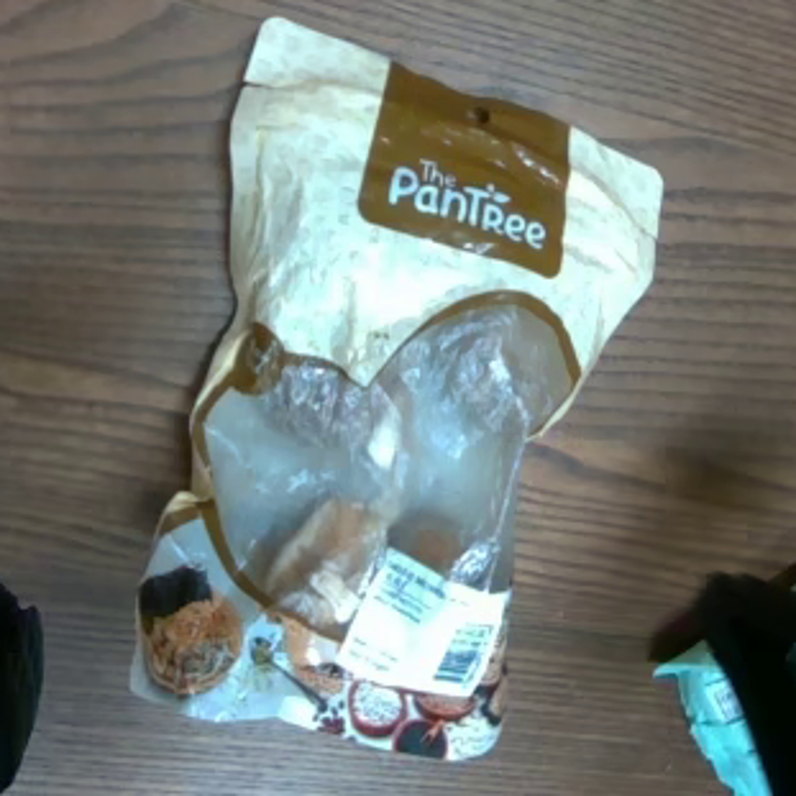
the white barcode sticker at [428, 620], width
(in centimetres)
around 4.4 centimetres

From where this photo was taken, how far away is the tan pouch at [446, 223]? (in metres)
around 0.261 metres

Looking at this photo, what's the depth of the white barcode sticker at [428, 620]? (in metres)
around 0.265 metres

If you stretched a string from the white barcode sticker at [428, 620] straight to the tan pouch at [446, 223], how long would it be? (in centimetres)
around 12.6 centimetres

